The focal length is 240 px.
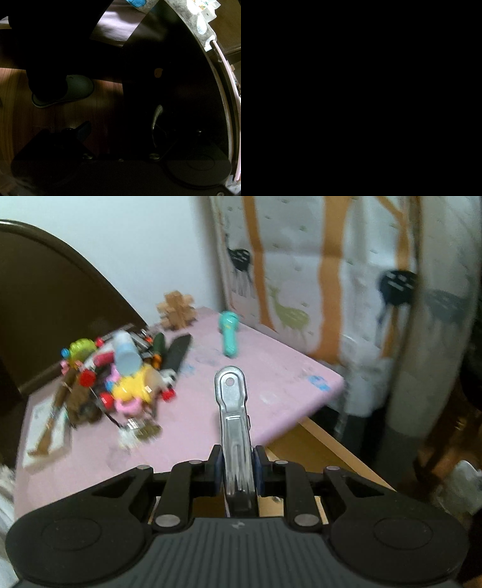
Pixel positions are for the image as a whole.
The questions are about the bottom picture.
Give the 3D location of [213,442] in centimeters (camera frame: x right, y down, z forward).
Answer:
(-2.8, 5.1, 23.7)

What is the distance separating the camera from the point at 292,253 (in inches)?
10.16

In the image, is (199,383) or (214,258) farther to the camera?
(214,258)

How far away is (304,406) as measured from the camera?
262 mm

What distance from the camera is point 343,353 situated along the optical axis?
0.294m

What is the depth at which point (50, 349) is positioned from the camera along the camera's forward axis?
0.364 meters

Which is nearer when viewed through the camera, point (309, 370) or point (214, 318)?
point (309, 370)

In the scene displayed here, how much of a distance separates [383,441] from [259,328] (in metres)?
0.309

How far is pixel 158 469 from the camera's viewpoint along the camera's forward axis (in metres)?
0.217

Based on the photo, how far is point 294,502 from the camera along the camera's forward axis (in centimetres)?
6.9

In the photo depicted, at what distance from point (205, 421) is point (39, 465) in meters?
0.238

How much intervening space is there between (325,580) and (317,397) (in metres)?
0.245

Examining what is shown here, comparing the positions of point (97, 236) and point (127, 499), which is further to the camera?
point (97, 236)

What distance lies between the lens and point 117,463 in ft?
0.737

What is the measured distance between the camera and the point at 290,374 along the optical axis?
0.304 m

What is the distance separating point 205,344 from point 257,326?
98 millimetres

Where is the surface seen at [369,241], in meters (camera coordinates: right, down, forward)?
(0.140, -0.164, 0.192)
